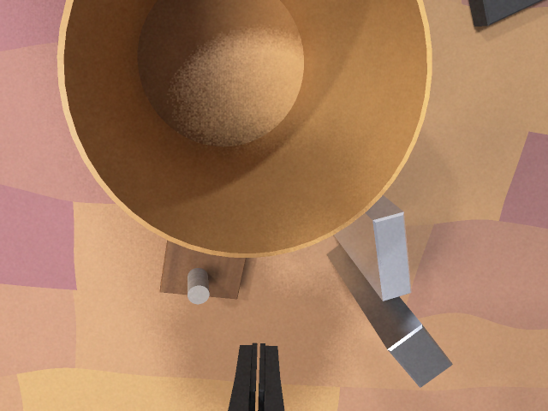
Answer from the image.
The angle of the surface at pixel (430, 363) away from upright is 90°.
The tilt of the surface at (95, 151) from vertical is 0°.
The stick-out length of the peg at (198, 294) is 1.7 cm.
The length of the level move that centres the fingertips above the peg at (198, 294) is 3.2 cm.
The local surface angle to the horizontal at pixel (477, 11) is 90°.
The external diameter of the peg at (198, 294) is 1.0 cm.
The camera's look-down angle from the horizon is 67°.
